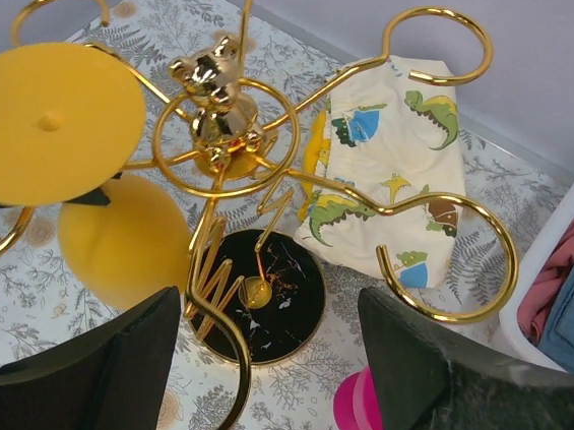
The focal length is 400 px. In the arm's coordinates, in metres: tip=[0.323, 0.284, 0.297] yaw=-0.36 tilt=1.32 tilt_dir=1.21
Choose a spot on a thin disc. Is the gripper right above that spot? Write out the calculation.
Thin disc: pixel (43, 121)
Spot straight below the gripper: (274, 384)
Offset right in the picture ≈ -0.086 m
Offset up in the picture ≈ 0.059 m
Picture right, in the arm's axes = (cos(yaw), sin(yaw)) = (cos(-0.36), sin(-0.36)) = (0.936, -0.352)
Picture up, in the arm's axes = (-sin(yaw), cos(yaw)) = (0.352, 0.936)
Move = offset right × picture right + offset up × picture up = -0.086 × (0.936, -0.352) + 0.059 × (0.352, 0.936) = (-0.060, 0.085) m
Goal = tip + move = (0.323, 0.284) + (-0.060, 0.085) = (0.263, 0.369) m
Distance to move = √((-0.060)² + 0.085²) = 0.104 m
Lined up (within 0.02 m)? 0.104 ≥ 0.02, so no
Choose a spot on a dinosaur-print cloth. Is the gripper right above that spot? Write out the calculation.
Dinosaur-print cloth: pixel (391, 124)
Spot straight below the gripper: (274, 384)
Offset right in the picture ≈ 0.140 m
Offset up in the picture ≈ 0.290 m
Picture right, in the arm's axes = (cos(yaw), sin(yaw)) = (cos(-0.36), sin(-0.36)) = (0.936, -0.352)
Picture up, in the arm's axes = (-sin(yaw), cos(yaw)) = (0.352, 0.936)
Move = offset right × picture right + offset up × picture up = 0.140 × (0.936, -0.352) + 0.290 × (0.352, 0.936) = (0.233, 0.222) m
Goal = tip + move = (0.323, 0.284) + (0.233, 0.222) = (0.556, 0.506) m
Distance to move = √(0.233² + 0.222²) = 0.322 m
Lined up (within 0.02 m)? 0.322 ≥ 0.02, so no
